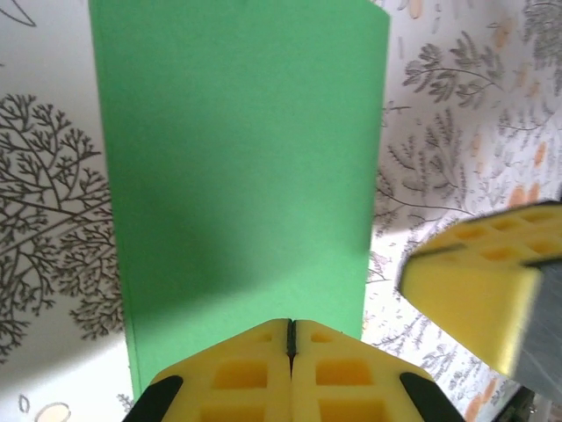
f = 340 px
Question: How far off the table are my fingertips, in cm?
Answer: 3.0

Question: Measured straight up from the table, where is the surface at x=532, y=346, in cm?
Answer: 7.1

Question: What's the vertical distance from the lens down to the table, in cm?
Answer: 9.2

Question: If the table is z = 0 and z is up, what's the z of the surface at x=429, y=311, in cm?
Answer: 4.3

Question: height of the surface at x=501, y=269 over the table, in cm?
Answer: 6.1

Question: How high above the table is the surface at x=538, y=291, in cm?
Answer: 7.0

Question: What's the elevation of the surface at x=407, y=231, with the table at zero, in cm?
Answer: 0.0

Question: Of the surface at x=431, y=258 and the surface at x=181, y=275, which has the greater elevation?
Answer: surface at x=431, y=258

